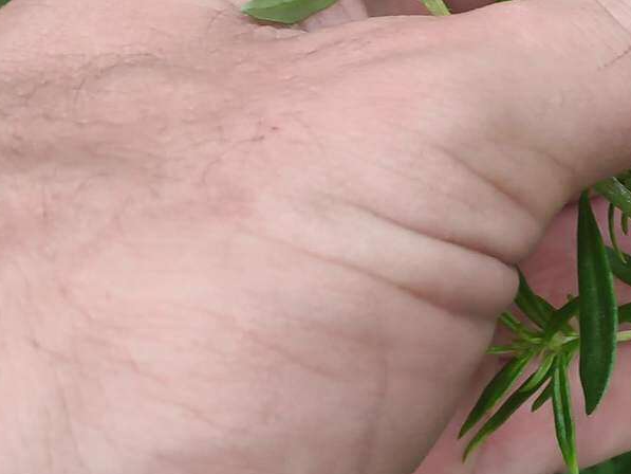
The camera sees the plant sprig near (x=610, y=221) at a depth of 26.8 cm.
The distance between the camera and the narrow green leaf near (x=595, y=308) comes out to 24.4 cm.
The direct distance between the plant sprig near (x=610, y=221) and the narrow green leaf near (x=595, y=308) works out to 2.7 cm.
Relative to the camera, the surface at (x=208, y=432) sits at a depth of 23.5 cm.
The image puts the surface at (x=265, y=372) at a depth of 23.7 cm.
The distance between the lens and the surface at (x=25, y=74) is 26.7 cm.
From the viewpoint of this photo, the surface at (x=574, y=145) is 24.8 cm away.
